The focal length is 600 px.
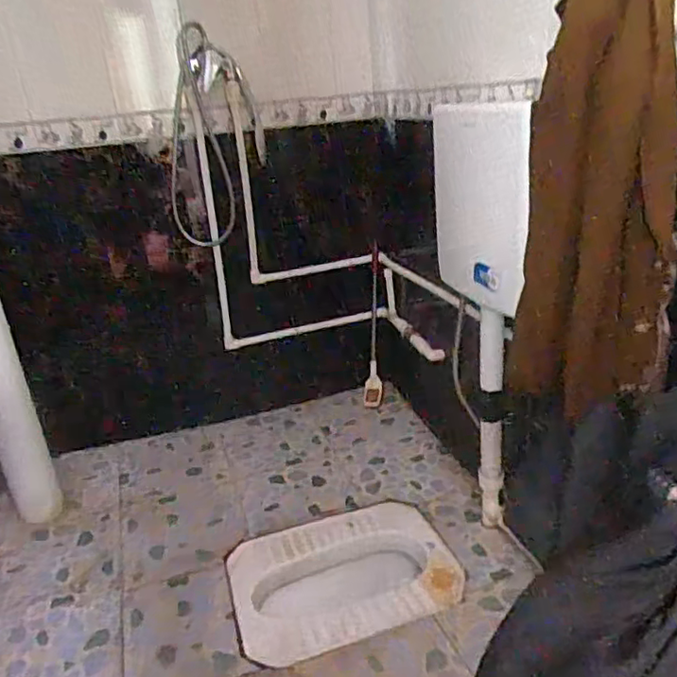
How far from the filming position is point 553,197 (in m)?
0.846

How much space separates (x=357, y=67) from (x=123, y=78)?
571mm

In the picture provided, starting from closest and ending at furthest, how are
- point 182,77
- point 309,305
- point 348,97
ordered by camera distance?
point 182,77 < point 348,97 < point 309,305

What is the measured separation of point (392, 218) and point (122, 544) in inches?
42.87

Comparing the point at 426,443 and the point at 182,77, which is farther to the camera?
the point at 426,443

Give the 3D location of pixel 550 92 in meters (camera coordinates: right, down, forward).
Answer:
(0.282, -0.327, 0.796)

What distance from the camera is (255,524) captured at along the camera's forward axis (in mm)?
1436

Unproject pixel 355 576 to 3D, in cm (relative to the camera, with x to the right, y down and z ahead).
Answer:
(3.6, 51.7, 130.4)

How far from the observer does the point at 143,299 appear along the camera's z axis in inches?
63.60

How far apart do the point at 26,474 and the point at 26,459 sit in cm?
3.5

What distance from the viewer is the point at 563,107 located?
786mm

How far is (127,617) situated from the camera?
118.1 cm

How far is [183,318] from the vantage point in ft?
5.522

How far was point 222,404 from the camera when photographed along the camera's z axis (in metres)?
1.759

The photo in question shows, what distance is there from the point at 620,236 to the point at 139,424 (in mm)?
1283

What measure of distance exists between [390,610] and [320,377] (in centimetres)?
78.7

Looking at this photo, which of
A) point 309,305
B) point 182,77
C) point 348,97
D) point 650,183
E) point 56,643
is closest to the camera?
point 650,183

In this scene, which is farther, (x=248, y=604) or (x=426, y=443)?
(x=426, y=443)

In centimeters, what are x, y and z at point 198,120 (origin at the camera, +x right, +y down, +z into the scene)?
(-33.7, -52.2, 143.8)

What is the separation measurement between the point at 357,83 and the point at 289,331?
2.314 ft

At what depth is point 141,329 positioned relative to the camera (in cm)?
162.7

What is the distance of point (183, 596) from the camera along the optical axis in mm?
1240

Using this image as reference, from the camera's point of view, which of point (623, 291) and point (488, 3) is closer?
point (623, 291)
